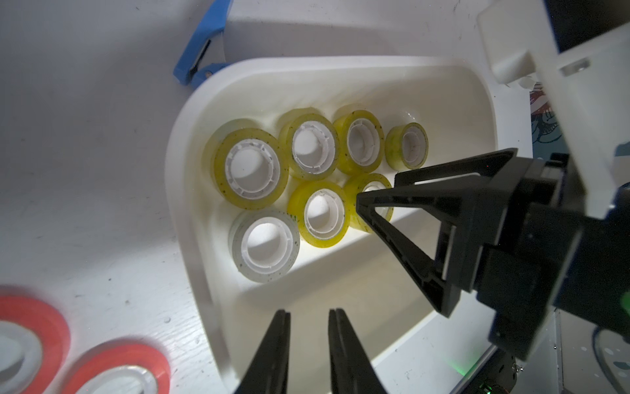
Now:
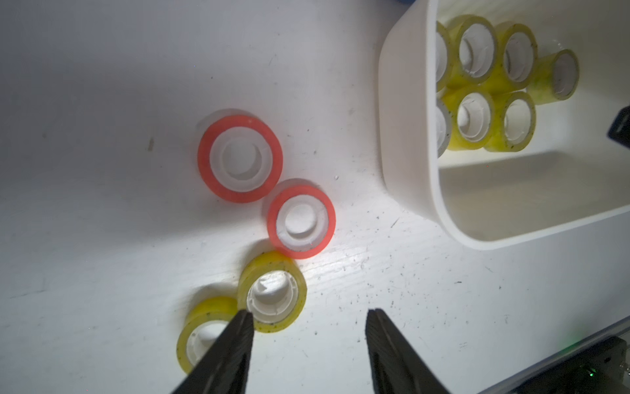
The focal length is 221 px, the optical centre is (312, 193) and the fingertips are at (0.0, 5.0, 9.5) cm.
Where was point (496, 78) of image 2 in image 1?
[345, 167]
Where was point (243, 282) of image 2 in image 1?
out of view
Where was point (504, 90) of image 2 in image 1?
[355, 176]
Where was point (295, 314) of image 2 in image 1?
out of view
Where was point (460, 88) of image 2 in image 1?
[305, 186]
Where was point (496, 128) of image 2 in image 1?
[351, 217]
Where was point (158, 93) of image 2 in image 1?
out of view
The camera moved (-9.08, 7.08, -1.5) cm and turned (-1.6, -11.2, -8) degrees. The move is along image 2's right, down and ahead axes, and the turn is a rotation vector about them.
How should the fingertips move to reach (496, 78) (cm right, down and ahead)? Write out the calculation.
Same point in image 1: (345, 167)
Lens distortion: small
With the camera's turn undone = (345, 167) rotated by (1.6, 11.2, 8) degrees = (395, 167)
Parallax in x = 395 − 496 = -101 px
Pixels from centre = 395 − 312 = 83 px
Depth = (focal length × move right − pixels from centre × move ahead) ÷ parallax = (221 × (-9.08) − 83 × (-1.5)) ÷ (-101) = (-2006.68 − (-124.5)) ÷ (-101) = -1882.18 ÷ (-101) = 18.6 cm
Right of the camera ≈ 15.6 cm
Down from the camera ≈ -9.1 cm
From the fingertips = (right, down, depth) − fingertips = (15.6, -9.1, 18.6) − (0.0, 5.0, 9.5) = (15.6, -14.1, 9.1) cm
Is that point where the fingertips would close? no
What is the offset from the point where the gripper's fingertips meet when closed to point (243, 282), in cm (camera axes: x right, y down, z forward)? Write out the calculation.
Same point in image 1: out of view, so can't triangulate
Depth ≈ 14.6 cm
Right of the camera ≈ -4.5 cm
Down from the camera ≈ 5.5 cm
From the fingertips = (right, down, depth) − fingertips = (-4.5, 5.5, 14.6) − (0.0, 5.0, 9.5) = (-4.5, 0.5, 5.1) cm
Is that point where the fingertips would close? no
